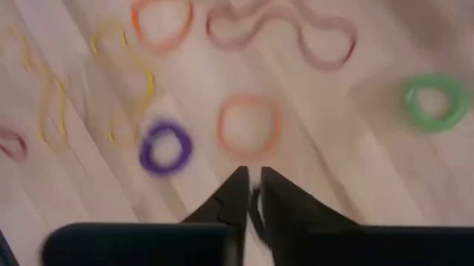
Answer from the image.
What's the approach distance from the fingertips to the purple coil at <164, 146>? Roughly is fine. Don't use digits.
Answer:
twelve centimetres
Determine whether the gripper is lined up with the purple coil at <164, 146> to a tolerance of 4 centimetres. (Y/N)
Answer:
N
